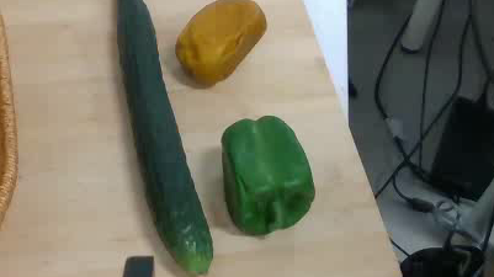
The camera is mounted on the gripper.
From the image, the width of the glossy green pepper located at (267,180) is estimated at 67 millimeters.
